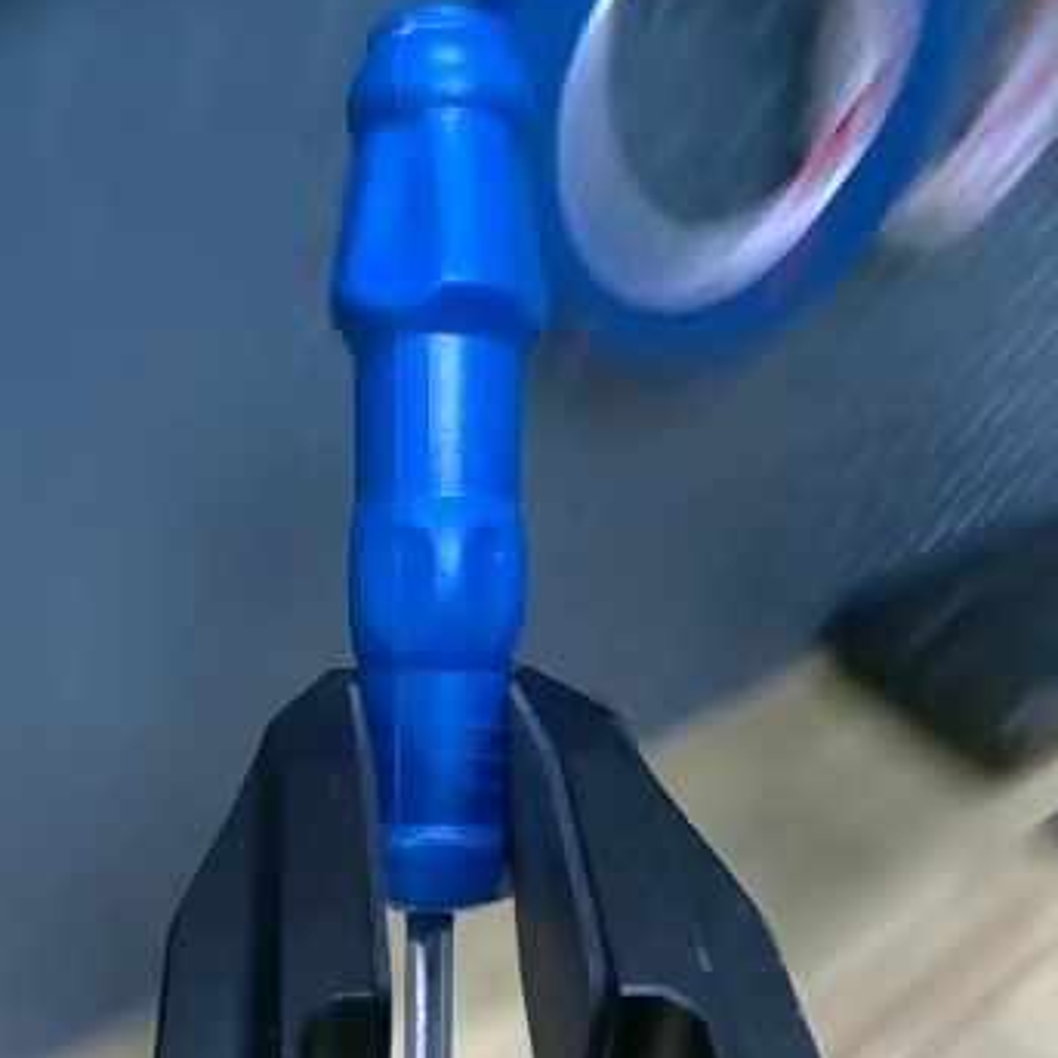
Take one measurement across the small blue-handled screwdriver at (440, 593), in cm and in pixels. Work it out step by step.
Physical size ≈ 1.7 cm
Edge pixels: (353, 593), (525, 593)
Size in the image = 525 - 353 = 172 px
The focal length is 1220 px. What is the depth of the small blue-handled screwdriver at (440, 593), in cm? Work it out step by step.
Depth = focal length * physical size / size in the image = 1220 * 1.7 / 172 = 12.1 cm
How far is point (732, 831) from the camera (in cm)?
40.7
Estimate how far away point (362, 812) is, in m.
0.100
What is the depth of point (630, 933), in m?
0.087
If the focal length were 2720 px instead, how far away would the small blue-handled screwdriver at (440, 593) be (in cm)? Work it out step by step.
Depth = focal length * physical size / size in the image = 2720 * 1.7 / 172 = 26.9 cm
